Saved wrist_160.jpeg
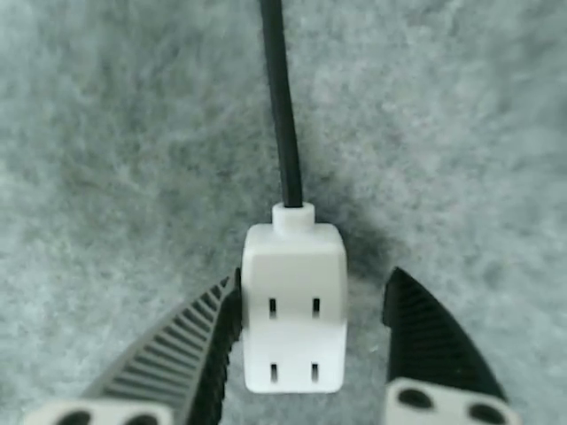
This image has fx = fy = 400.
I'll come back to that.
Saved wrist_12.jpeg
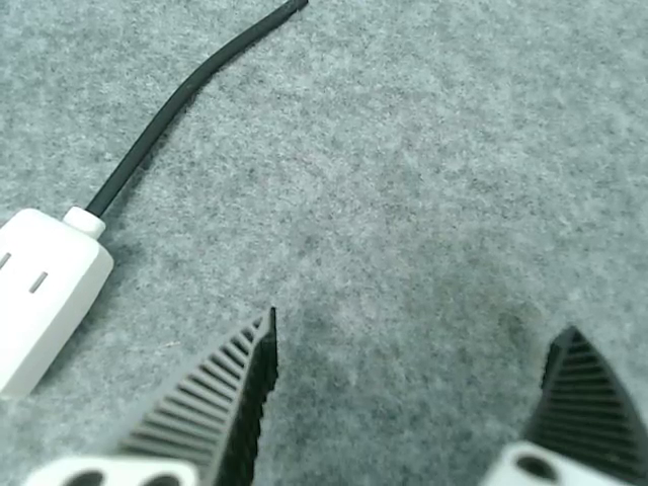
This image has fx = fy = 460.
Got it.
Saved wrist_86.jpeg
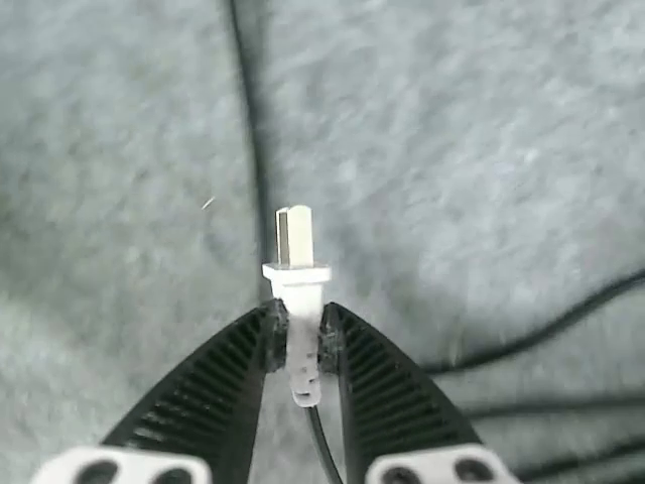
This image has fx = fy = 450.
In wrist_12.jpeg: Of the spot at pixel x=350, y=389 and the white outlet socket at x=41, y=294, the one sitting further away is the spot at pixel x=350, y=389.
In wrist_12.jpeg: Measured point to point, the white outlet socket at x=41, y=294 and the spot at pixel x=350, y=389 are 9.7 centimeters apart.
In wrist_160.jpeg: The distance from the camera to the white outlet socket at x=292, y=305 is 10.6 centimeters.
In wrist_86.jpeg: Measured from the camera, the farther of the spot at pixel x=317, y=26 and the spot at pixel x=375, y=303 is the spot at pixel x=375, y=303.
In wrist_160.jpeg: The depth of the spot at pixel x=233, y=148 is 12.1 centimeters.
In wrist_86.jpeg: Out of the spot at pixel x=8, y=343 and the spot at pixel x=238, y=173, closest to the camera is the spot at pixel x=238, y=173.
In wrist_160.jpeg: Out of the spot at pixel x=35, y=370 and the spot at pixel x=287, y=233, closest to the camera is the spot at pixel x=287, y=233.
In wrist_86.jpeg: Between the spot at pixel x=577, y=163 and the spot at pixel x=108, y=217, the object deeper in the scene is the spot at pixel x=108, y=217.
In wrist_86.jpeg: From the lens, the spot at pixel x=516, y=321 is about 15.7 centimeters away.
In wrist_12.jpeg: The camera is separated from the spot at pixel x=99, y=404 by 13.9 centimeters.
